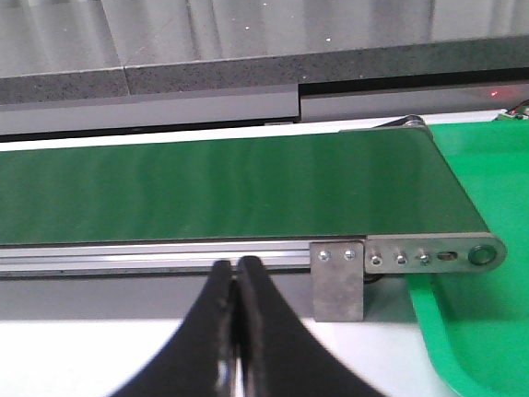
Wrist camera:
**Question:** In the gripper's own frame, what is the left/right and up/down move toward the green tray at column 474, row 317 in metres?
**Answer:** 0.156 to the right and 0.128 down

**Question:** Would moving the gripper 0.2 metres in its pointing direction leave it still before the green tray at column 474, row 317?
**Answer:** No.

